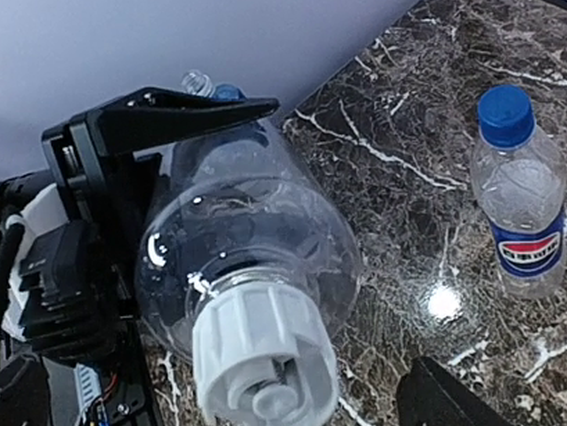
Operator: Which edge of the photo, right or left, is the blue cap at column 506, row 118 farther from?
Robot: Left.
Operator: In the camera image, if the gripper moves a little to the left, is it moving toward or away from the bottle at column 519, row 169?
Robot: Away from.
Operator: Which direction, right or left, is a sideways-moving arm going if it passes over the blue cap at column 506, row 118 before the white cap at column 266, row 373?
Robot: Left.
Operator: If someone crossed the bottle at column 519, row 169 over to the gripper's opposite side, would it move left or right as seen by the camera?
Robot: Left.
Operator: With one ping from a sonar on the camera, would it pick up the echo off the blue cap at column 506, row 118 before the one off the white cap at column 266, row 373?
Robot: No.
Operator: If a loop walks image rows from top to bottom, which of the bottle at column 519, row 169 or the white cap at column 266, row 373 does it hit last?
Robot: The white cap.
